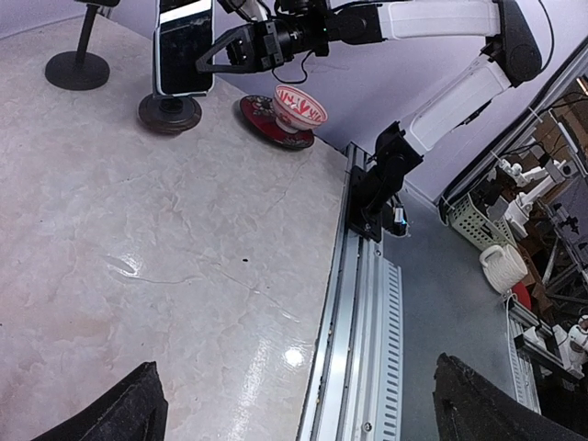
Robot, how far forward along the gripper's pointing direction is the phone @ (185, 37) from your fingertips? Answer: about 34.4 cm
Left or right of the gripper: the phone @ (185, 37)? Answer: left
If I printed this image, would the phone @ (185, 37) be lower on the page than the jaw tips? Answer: no
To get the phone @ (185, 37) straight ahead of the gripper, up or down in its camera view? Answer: up
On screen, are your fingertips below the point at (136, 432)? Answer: no
